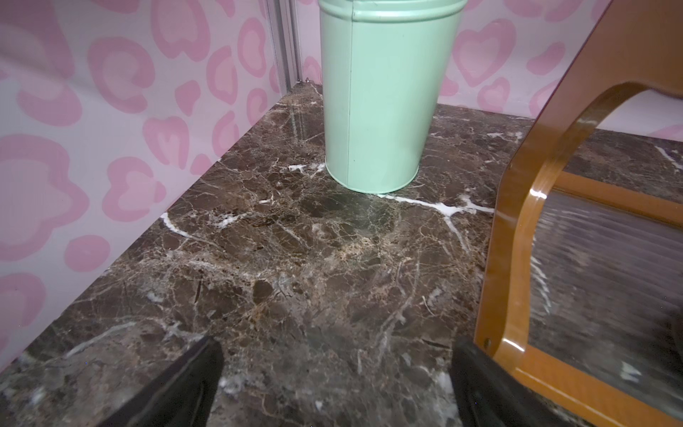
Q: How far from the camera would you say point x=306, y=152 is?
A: about 11.2 inches
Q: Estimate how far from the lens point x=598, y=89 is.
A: about 4.7 inches
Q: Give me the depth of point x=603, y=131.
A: about 11.7 inches
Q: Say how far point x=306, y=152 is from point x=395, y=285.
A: about 7.0 inches
